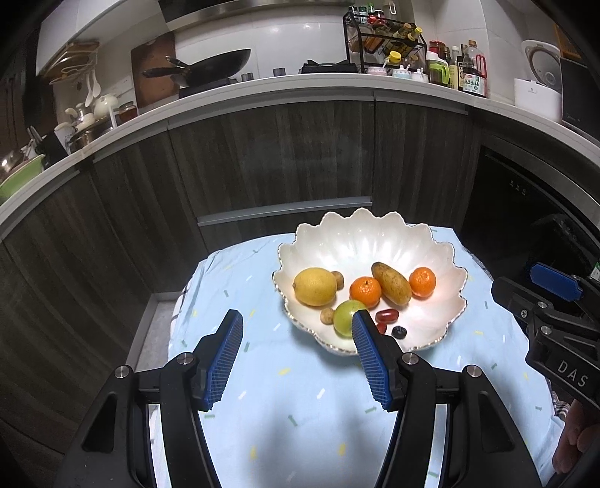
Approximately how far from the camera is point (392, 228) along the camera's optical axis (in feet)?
1.283

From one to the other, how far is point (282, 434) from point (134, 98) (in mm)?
1432

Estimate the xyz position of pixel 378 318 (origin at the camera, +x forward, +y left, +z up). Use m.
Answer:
(0.293, -0.110, -0.085)

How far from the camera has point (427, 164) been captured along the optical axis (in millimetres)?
618

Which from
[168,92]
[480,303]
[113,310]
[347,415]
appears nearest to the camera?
[347,415]

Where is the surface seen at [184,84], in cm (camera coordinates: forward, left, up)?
(60.6, 42.4, 64.1)

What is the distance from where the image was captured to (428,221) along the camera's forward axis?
0.761 metres

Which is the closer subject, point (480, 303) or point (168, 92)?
point (480, 303)

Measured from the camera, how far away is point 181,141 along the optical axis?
0.536 meters

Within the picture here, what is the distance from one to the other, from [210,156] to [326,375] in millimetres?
607

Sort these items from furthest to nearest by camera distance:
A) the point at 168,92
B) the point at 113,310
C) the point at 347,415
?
1. the point at 168,92
2. the point at 113,310
3. the point at 347,415

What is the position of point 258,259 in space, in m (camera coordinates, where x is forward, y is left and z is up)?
(0.430, 0.074, -0.006)

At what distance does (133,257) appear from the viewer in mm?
781

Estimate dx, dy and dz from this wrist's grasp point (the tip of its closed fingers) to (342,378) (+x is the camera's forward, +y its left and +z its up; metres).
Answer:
(0.118, -0.054, -0.114)

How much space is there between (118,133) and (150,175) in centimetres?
18.4

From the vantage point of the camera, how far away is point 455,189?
67.1 cm

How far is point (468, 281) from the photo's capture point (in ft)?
1.056

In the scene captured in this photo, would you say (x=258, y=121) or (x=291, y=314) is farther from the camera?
(x=258, y=121)

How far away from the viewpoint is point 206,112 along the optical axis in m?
0.495

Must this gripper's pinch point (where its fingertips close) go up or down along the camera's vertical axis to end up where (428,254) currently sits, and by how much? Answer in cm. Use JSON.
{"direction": "up", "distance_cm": 3.7}

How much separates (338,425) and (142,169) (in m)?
0.790

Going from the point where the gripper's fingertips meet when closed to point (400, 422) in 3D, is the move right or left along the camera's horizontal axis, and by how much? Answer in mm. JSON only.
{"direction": "right", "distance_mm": 29}

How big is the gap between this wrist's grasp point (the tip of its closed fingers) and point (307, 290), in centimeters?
17.1

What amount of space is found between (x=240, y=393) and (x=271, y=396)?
0.125 ft

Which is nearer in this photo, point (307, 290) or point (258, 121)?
point (307, 290)

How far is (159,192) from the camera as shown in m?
0.626
